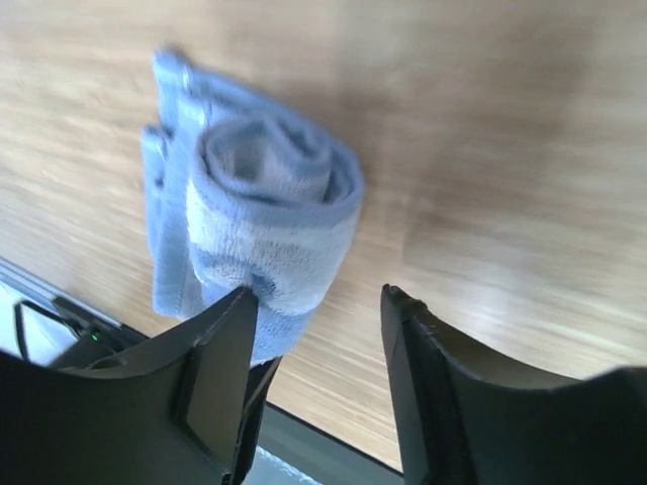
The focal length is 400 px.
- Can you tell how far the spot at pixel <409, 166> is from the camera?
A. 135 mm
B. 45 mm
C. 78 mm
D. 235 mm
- A.
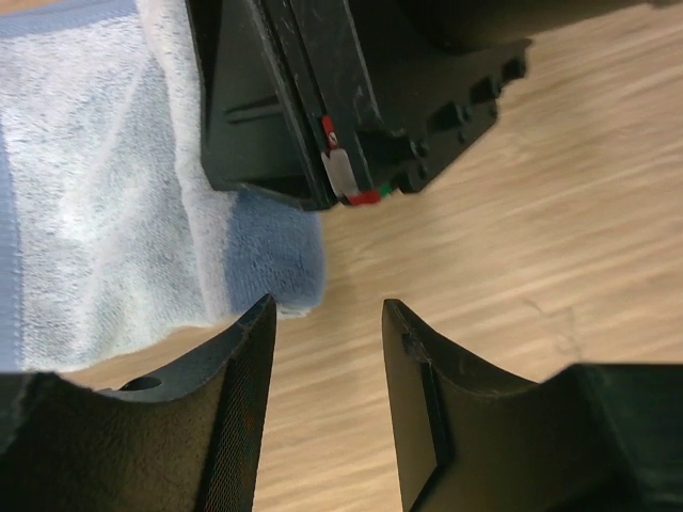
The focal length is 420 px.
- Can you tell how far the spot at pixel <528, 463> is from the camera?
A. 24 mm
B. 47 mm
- B.
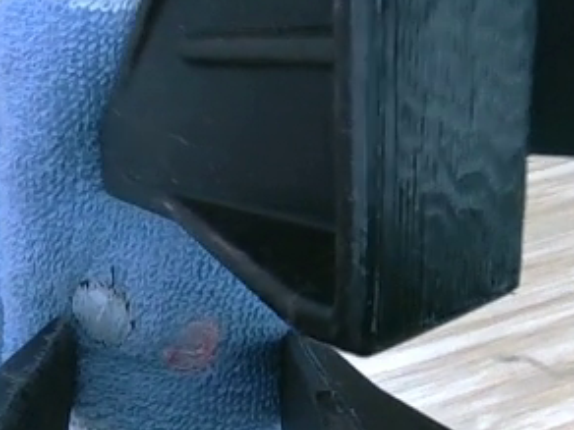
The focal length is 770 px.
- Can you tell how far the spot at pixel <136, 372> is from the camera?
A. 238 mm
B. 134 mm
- B.
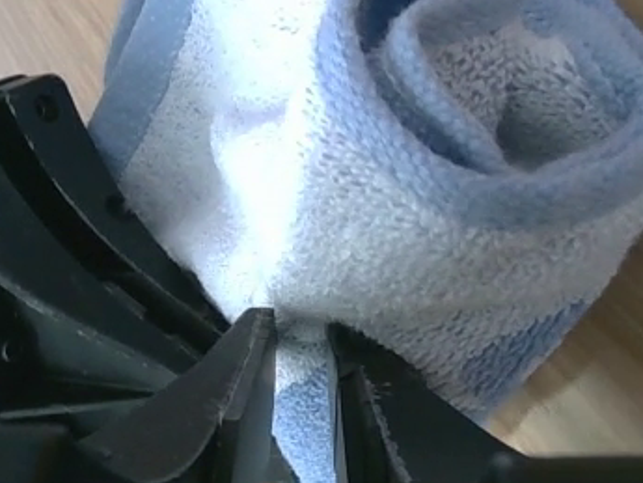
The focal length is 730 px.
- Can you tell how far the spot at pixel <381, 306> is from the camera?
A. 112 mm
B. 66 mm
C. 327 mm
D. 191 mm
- A.
